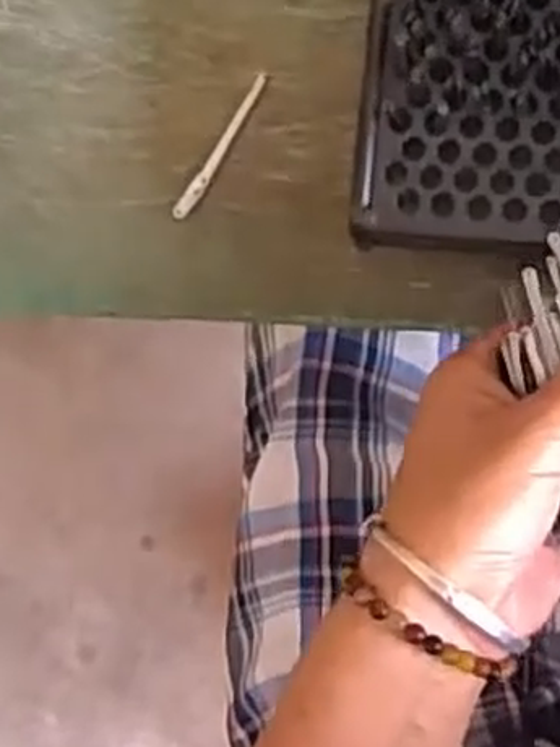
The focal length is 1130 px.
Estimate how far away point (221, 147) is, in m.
0.441
